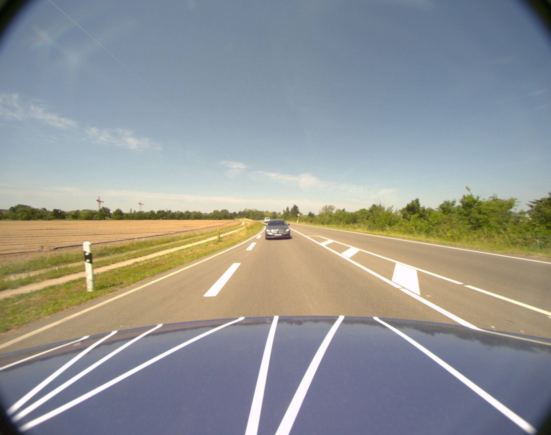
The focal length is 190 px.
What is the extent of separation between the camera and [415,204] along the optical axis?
28.9 metres

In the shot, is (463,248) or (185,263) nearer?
(185,263)

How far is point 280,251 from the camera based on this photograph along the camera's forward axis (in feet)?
32.0

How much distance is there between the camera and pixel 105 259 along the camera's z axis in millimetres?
9657

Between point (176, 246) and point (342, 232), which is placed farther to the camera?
point (342, 232)

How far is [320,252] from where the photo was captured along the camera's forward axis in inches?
363

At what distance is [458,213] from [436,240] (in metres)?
17.6

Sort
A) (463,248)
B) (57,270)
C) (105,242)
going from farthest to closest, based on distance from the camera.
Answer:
(105,242), (463,248), (57,270)

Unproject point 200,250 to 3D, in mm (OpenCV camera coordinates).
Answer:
(-4193, 1685, 10667)

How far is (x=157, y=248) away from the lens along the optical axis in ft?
36.9

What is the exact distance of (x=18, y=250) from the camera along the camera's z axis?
38.4ft

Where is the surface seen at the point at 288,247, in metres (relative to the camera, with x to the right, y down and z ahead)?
(0.66, 1.58, 10.86)

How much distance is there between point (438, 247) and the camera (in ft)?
32.0

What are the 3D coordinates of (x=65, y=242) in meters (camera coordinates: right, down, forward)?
(-17.21, 1.84, 15.74)

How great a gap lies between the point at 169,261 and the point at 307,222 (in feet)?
143

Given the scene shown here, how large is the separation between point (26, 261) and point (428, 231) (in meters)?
24.0

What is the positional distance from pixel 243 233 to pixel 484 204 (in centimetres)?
3010

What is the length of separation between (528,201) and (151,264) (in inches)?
3041

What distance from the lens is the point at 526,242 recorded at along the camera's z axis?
371 inches

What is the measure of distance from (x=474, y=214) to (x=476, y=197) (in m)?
2.99

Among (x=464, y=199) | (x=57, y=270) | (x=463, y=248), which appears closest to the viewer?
(x=57, y=270)

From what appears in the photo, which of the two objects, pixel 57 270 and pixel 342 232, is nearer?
pixel 57 270

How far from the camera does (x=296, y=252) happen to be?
930cm
